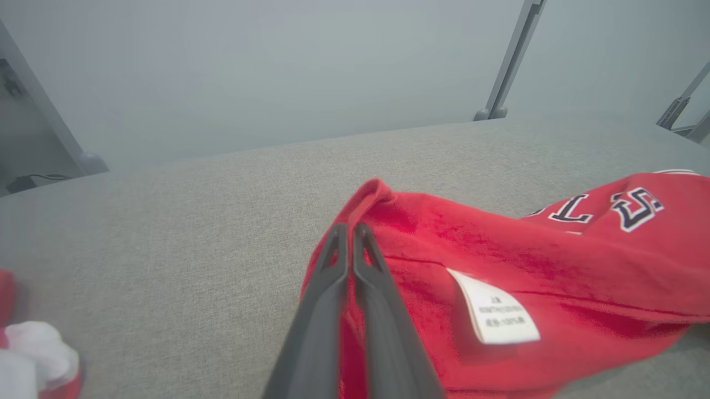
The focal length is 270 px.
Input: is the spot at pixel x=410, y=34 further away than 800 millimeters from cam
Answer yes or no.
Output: no
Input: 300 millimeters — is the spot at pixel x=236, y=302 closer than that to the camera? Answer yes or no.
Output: yes
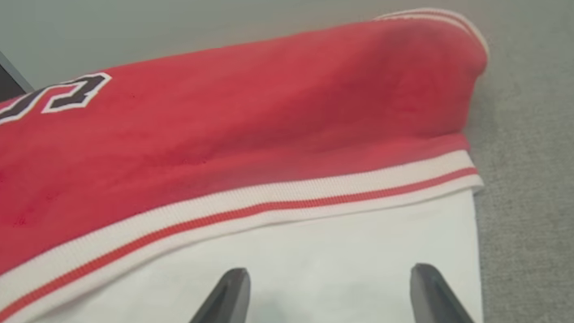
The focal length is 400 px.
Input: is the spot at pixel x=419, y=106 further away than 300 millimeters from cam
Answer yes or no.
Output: no
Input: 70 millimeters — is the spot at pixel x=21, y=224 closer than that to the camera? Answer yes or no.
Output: no
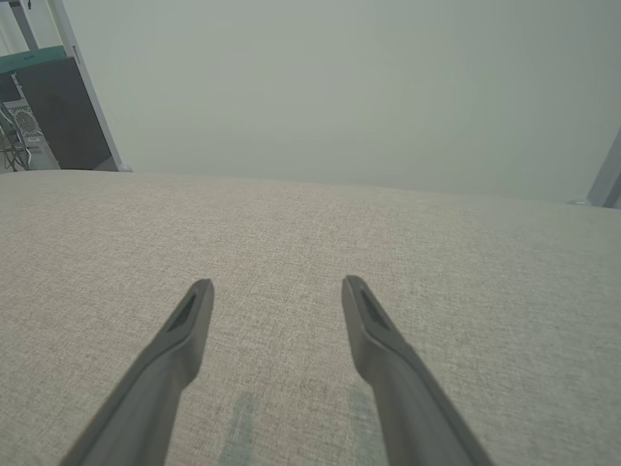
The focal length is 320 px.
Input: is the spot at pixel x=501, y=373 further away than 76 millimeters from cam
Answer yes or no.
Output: yes
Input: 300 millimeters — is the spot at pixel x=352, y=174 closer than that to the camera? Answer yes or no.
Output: no
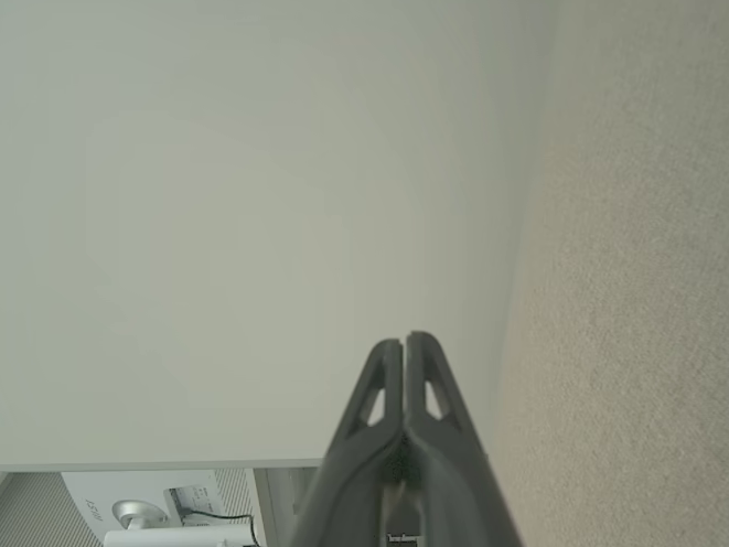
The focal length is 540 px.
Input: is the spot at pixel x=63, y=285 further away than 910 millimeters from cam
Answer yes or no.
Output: no
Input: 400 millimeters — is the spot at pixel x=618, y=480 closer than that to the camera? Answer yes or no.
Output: yes
